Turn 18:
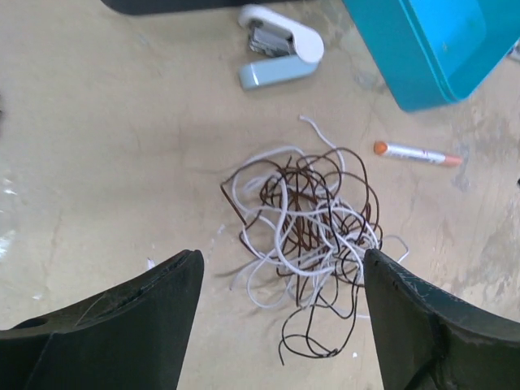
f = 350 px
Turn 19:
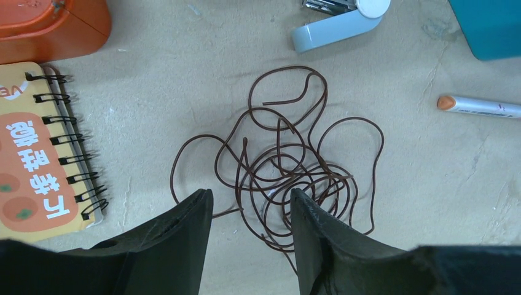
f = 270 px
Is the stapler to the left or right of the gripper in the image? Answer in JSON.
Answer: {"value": "right"}
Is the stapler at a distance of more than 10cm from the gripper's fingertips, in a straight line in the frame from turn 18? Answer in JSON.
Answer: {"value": true}
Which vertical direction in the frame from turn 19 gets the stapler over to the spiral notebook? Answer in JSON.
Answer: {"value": "down"}
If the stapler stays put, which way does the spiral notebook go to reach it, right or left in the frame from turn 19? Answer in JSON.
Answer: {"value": "right"}
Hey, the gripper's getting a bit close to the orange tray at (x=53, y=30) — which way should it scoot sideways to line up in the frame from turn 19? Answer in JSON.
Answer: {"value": "left"}
